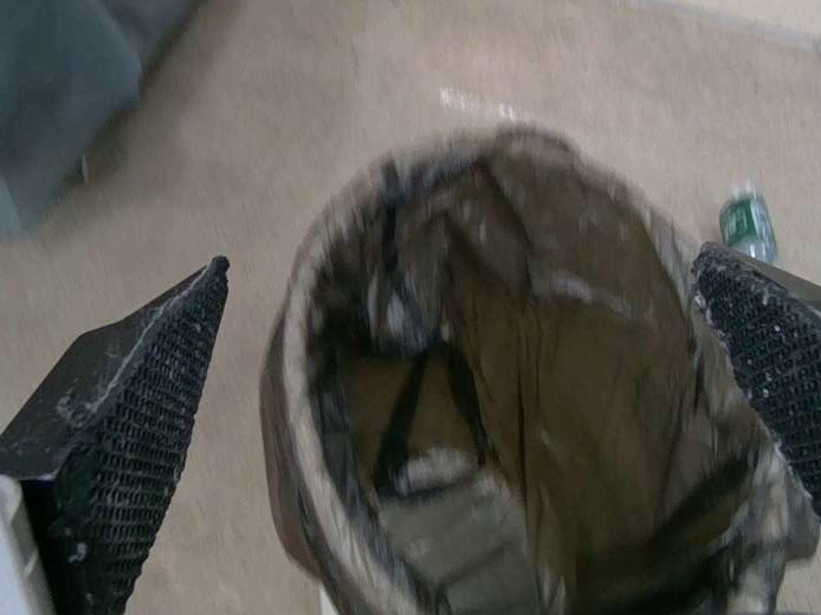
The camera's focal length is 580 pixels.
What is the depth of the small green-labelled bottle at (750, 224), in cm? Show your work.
Actual size: about 6.0 cm
Opposite edges: (721, 232), (771, 220)
Size in the image = sqrt((771 - 721)^2 + (232 - 220)^2) = 51 px
Depth = focal length * actual size / size in the image = 580 * 6.0 / 51 = 68.2 cm
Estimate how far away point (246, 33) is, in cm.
84.4
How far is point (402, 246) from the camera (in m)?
0.372
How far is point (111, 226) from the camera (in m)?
0.606
